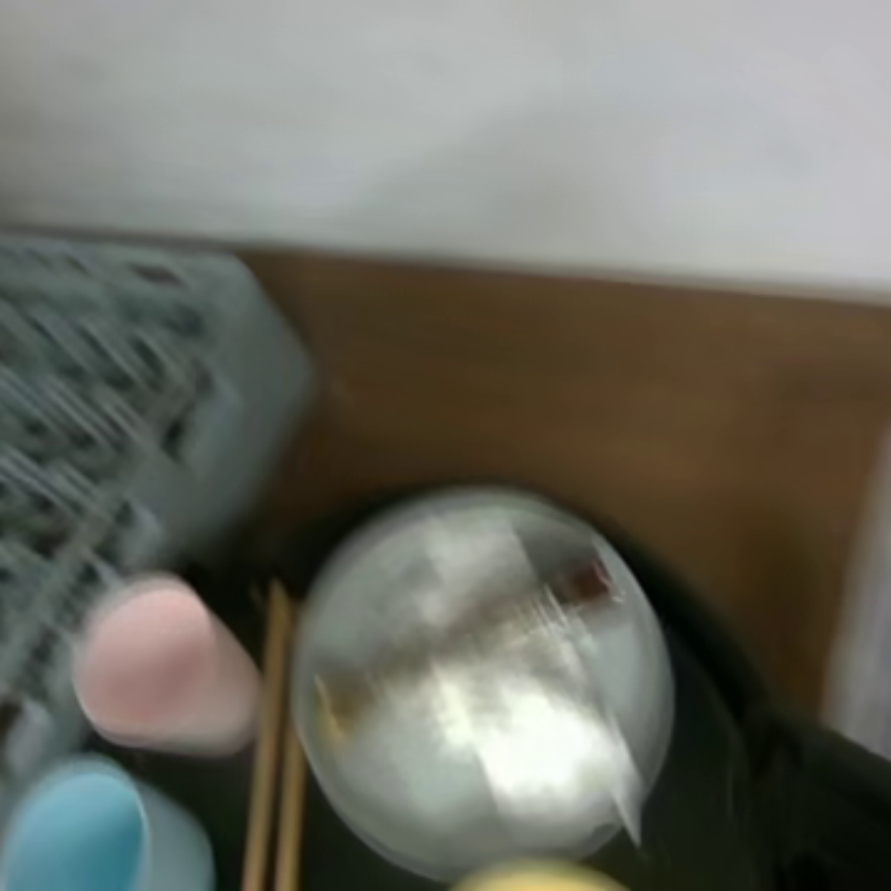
**Question:** How far is the pink cup at (164, 667) laterally from where the fingertips are?
A. right by 0.093 m B. left by 0.093 m
**Answer:** B

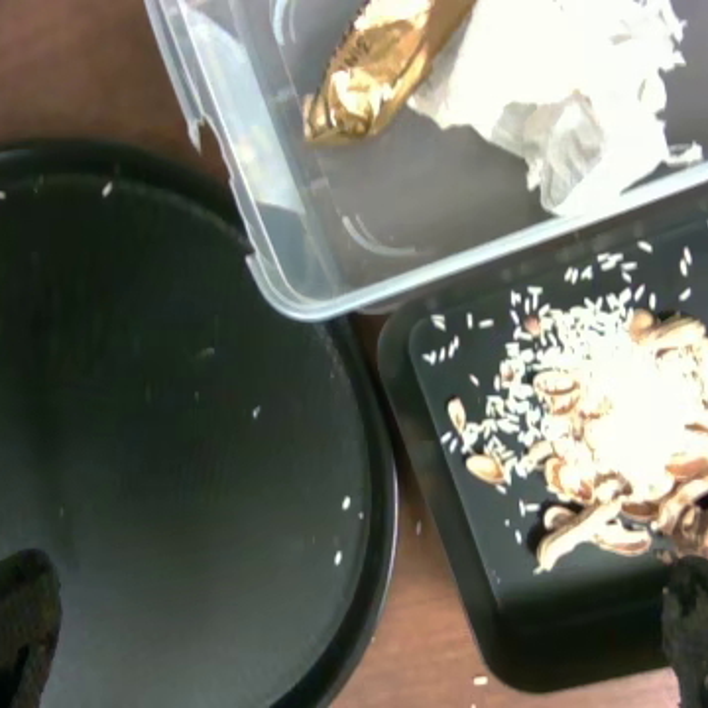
**Question:** How far is the gold wrapper at (396, 38) laterally from where the fingertips are? (in meters)
**Answer:** Right by 0.015 m.

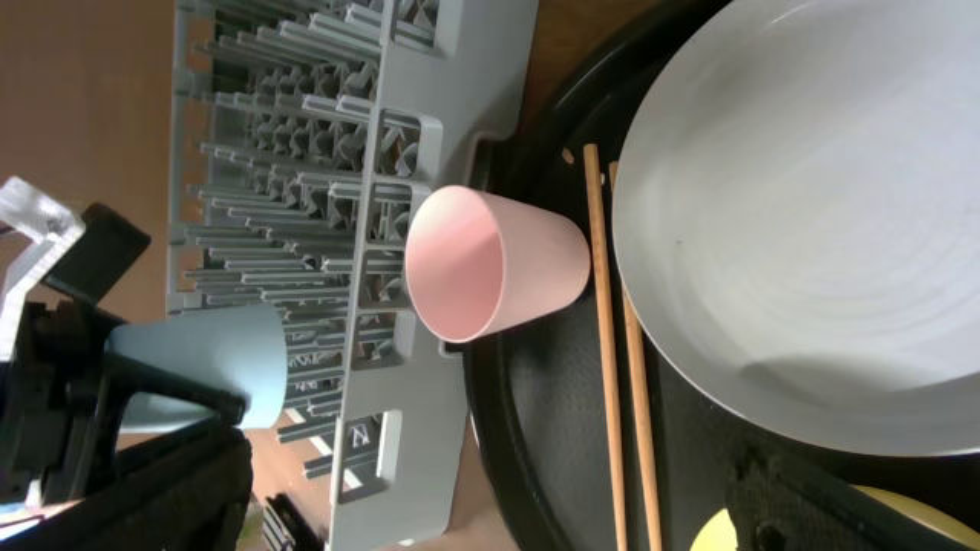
**Question:** How far is the pink cup at (470, 251) laterally from where the fingertips are? (in meters)
**Answer:** Left by 0.010 m.

